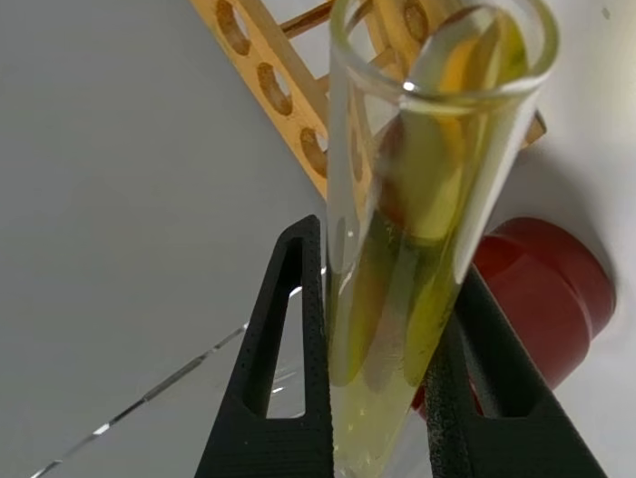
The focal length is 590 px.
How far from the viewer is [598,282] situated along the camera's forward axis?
25.9 centimetres

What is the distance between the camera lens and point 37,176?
394 millimetres

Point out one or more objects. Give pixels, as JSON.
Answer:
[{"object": "tube", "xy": [419, 199]}]

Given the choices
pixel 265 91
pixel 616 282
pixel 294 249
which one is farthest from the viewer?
pixel 616 282

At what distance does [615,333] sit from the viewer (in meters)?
0.280

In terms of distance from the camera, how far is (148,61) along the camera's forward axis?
42.9 cm

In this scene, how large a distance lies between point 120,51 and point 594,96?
330 mm

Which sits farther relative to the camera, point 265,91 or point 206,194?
point 206,194

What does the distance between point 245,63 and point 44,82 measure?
0.236m

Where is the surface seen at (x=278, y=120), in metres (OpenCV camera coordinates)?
(-0.016, -0.048, 0.238)

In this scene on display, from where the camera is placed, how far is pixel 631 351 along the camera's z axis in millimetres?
278

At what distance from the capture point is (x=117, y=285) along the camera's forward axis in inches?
15.71

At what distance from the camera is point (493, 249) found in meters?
0.268

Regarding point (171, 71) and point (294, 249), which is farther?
point (171, 71)

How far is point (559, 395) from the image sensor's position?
35.4 centimetres

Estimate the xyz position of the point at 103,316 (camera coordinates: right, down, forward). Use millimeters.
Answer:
(-145, 53, 394)

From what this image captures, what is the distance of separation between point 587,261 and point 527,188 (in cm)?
4.3

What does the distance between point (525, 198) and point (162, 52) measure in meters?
0.288
